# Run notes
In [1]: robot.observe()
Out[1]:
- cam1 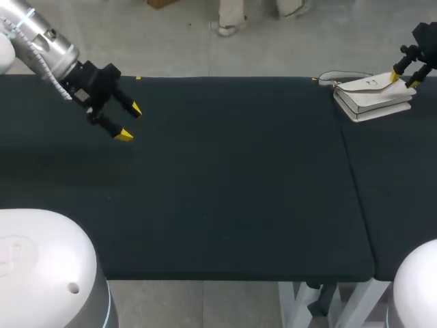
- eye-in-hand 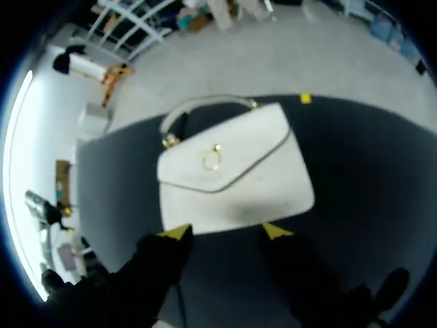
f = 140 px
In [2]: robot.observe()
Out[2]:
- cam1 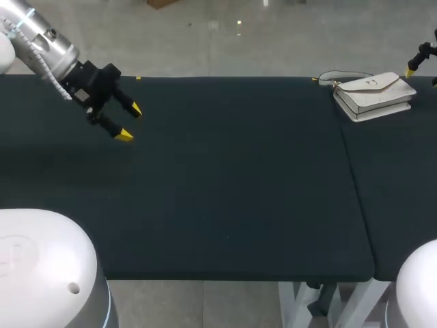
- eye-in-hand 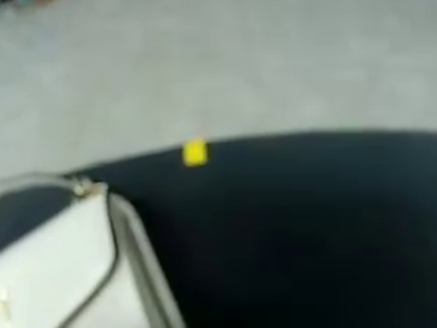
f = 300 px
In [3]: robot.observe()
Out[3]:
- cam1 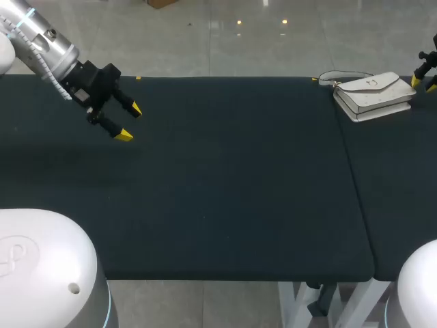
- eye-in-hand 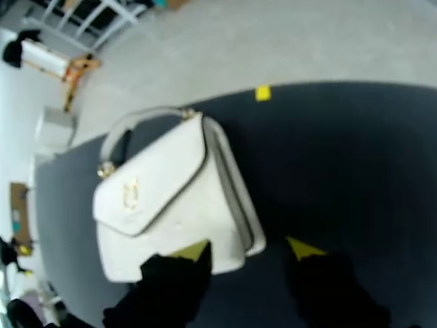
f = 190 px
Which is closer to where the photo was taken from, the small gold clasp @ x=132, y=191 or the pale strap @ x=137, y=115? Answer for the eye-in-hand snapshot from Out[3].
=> The small gold clasp
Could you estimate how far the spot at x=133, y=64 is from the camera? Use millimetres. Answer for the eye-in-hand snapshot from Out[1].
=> ~2031 millimeters
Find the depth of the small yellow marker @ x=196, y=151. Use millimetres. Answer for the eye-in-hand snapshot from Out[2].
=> ~222 millimeters
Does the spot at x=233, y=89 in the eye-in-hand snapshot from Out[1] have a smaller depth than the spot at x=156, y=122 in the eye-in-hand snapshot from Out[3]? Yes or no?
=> No
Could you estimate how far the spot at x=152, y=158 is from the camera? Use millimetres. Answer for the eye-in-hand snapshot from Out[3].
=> ~170 millimeters
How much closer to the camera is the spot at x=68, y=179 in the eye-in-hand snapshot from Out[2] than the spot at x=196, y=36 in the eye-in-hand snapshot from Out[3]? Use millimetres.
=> 1121 millimeters
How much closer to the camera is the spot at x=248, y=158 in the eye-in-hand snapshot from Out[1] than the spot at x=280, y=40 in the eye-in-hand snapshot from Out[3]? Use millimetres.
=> 855 millimeters
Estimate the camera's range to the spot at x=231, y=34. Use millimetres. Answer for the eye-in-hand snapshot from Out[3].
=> ~1194 millimeters
